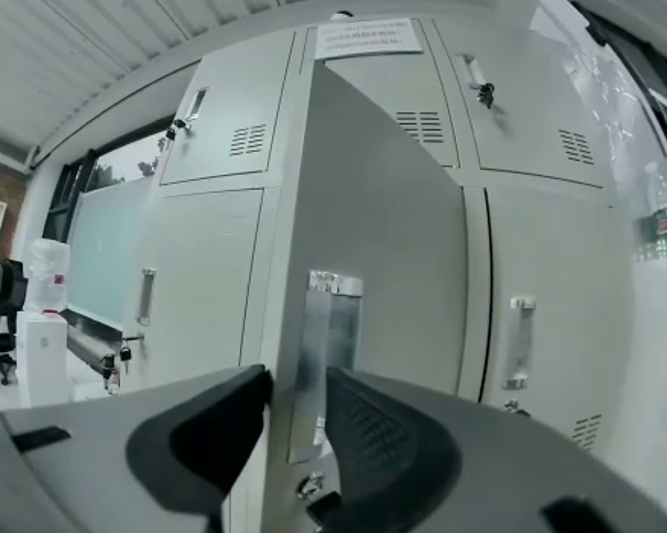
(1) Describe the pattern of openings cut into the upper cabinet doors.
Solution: The doors have small groups of short, parallel horizontal slots.
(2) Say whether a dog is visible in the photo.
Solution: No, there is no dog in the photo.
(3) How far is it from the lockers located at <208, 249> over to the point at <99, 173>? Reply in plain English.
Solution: The actual distance between the lockers located at <208, 249> and the point at <99, 173> is close to 284.6 centimetres.
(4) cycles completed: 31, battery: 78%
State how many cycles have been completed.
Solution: 31 cycles have been completed.
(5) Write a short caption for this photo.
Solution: Gripper facing an open metal locker
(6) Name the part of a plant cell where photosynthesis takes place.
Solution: The chloroplast
